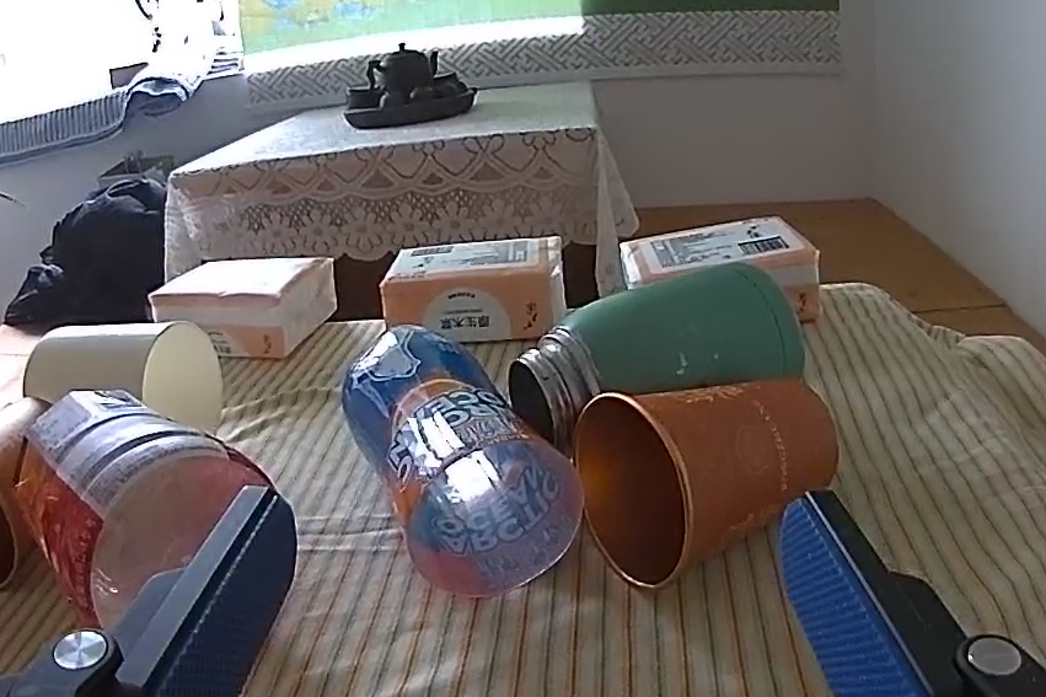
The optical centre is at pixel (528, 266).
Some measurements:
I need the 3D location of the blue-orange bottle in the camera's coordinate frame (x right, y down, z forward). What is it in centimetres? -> (-1.6, 6.8, 24.6)
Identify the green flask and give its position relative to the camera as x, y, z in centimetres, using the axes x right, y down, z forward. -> (7.5, 1.4, 31.7)
